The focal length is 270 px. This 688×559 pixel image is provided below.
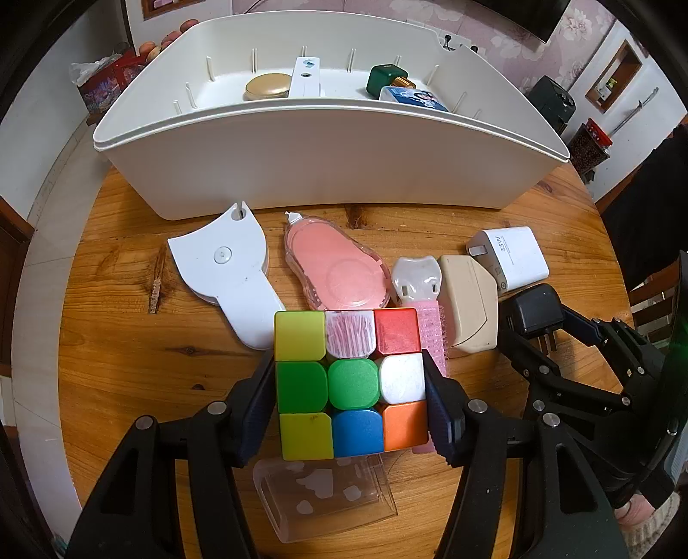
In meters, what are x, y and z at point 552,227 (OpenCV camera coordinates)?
(0.227, -0.066, 0.217)

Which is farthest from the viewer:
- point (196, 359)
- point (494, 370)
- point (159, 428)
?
point (494, 370)

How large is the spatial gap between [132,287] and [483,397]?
243 mm

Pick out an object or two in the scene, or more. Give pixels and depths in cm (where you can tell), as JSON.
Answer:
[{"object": "multicoloured plastic puzzle cube", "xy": [349, 383], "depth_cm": 8.7}, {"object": "translucent pink oval dispenser", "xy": [338, 269], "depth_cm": 14.3}, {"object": "clear plastic case", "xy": [327, 499]}, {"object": "large white plastic bin", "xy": [327, 159], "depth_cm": 12.6}, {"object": "round gold tin", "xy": [268, 86], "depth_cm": 19.8}, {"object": "blue-and-white box", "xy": [413, 99], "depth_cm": 18.9}]

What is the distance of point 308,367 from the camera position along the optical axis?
3.42 inches

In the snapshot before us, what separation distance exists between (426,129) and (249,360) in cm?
15.1

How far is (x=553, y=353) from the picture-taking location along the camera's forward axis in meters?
0.166

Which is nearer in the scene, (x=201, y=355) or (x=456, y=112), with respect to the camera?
(x=201, y=355)

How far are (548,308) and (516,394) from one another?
6.7 cm

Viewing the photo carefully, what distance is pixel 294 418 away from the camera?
0.080 m

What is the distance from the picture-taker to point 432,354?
0.128 meters

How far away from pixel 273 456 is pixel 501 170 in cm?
22.3

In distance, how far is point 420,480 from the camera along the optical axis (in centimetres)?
12.3

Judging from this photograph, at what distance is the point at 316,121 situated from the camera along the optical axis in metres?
0.098

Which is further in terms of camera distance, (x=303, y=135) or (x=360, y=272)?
(x=360, y=272)

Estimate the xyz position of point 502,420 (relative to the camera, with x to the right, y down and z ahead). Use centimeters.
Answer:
(5.0, 4.1, 6.4)

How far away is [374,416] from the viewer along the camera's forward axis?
8.4 centimetres

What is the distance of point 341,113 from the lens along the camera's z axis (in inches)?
3.77
